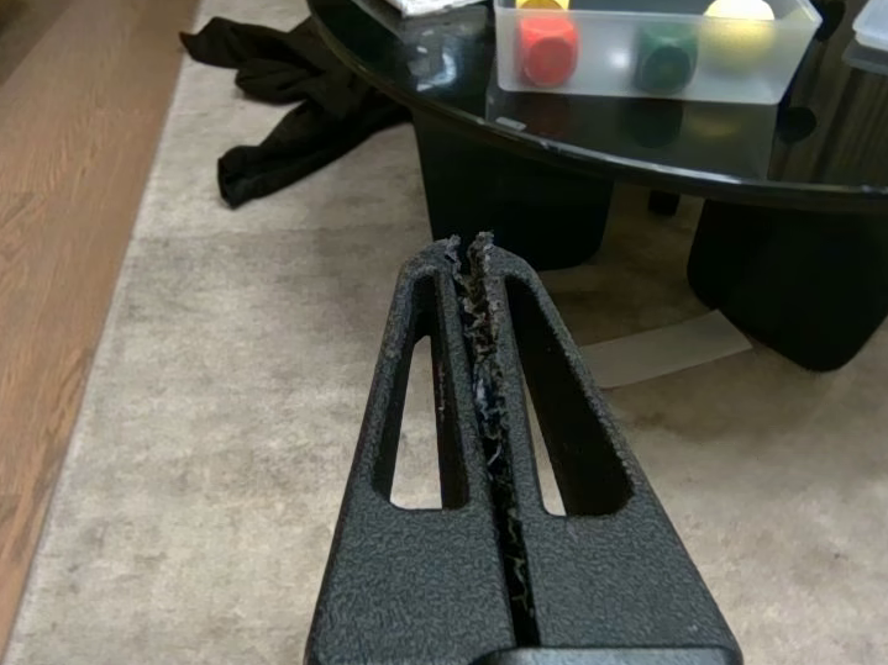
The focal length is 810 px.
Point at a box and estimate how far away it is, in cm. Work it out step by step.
Pixel: (646, 49)
Opposite edges: (495, 17), (815, 29)
Apparent size = sqrt((815 - 495)^2 + (29 - 17)^2) = 320 px
True size: about 24.8 cm
Distance from the camera = focal length * true size / apparent size = 810 * 24.8 / 320 = 62.8 cm
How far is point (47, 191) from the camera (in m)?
1.339
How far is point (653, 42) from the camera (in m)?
0.652
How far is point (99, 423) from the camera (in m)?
0.958
